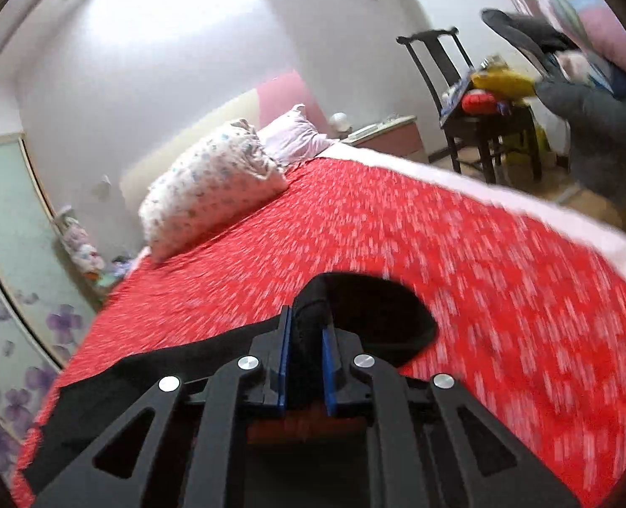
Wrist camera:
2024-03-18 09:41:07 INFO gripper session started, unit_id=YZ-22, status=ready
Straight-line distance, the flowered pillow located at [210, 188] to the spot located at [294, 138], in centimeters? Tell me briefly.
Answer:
Looks like 64.8 cm.
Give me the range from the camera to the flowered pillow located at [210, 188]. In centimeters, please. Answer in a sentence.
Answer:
It's about 92.4 cm away.
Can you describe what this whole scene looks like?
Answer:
This is a bedroom seen at a tilt, with a bed under a red and white patterned cover and pillows by a pink and cream headboard. A dark chair piled with colourful things stands near the far wall, and purple flowers decorate pale panels on the left. In the foreground, a black gripper is holding a piece of black fabric.
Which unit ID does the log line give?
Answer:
The log line gives the unit ID as YZ-22.
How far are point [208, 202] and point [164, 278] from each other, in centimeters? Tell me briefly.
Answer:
34.0 cm or so.
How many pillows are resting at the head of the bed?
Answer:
Two pillows
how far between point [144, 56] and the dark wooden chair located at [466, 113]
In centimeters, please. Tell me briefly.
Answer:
roughly 213.9 cm
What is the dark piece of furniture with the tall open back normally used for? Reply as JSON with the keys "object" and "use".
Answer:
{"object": "chair", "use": "sitting on"}
